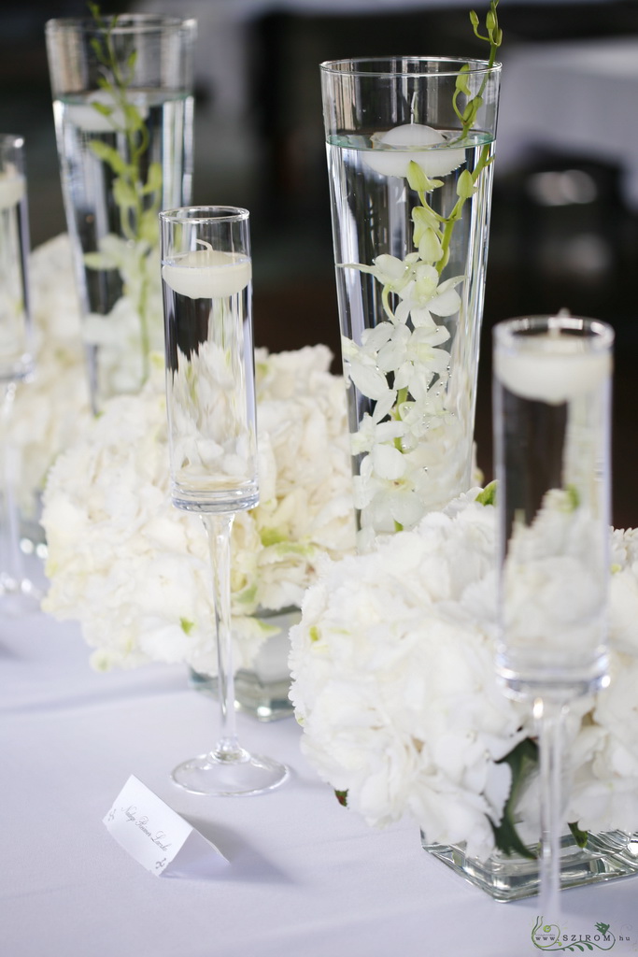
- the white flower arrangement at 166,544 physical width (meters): 0.251
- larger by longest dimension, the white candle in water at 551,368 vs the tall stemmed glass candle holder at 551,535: tall stemmed glass candle holder
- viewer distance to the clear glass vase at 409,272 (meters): 1.179
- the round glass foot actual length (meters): 0.079
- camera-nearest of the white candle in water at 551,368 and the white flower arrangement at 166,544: white candle in water
